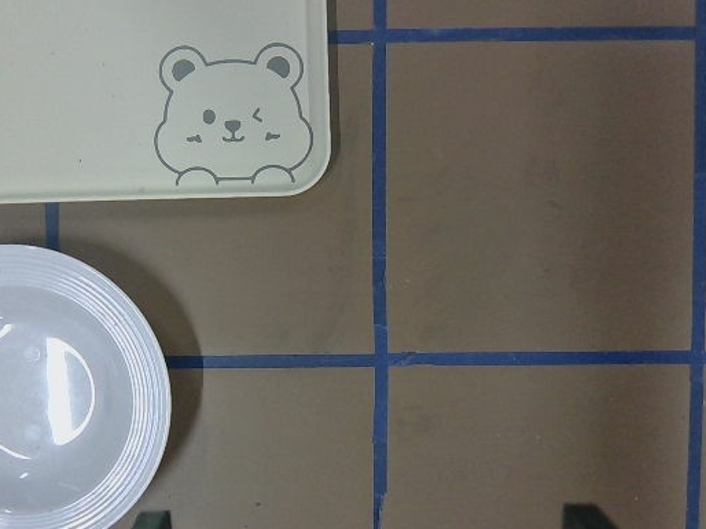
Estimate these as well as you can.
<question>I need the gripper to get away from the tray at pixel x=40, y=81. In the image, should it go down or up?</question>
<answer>Down</answer>
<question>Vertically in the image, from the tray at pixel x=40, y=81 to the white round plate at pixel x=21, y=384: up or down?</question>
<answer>Down</answer>
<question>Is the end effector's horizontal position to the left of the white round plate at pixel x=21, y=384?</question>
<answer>No</answer>
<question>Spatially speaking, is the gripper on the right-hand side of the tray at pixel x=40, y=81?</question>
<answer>Yes</answer>
